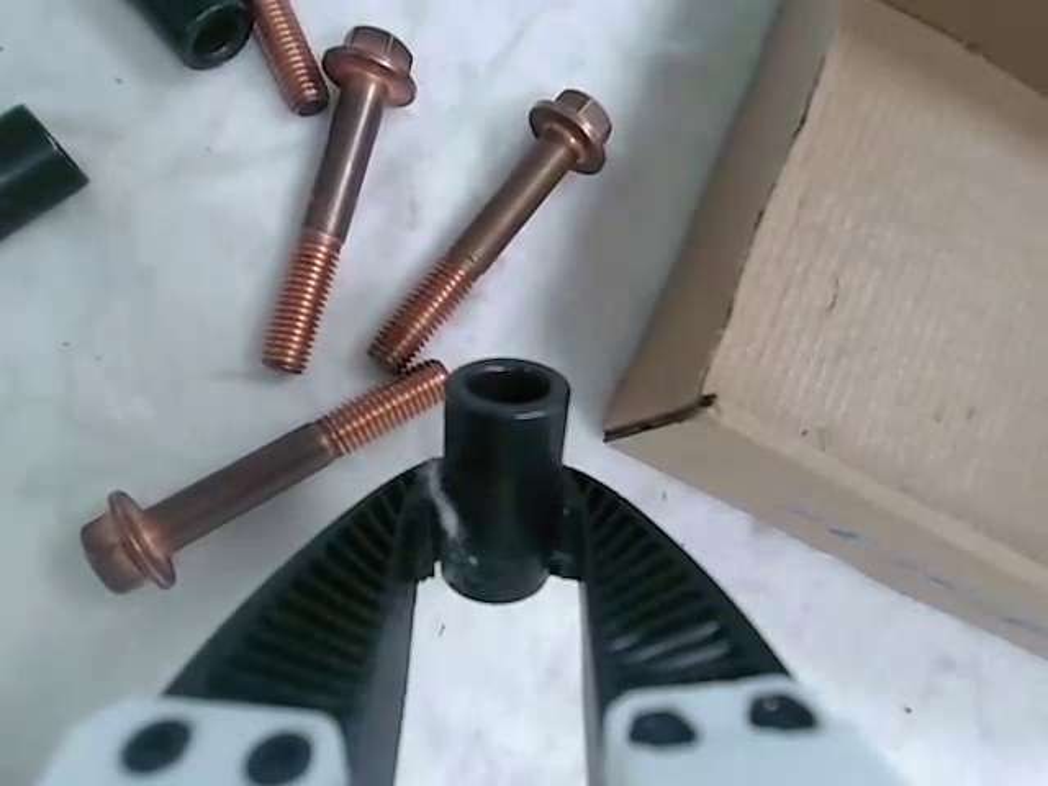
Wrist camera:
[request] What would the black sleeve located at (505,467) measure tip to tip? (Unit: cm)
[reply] 4.3 centimetres
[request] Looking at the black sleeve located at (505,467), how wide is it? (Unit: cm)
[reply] 2.2 centimetres
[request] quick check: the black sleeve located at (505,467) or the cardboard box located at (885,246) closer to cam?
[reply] the black sleeve
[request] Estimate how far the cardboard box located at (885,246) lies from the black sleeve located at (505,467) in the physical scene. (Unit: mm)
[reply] 156 millimetres
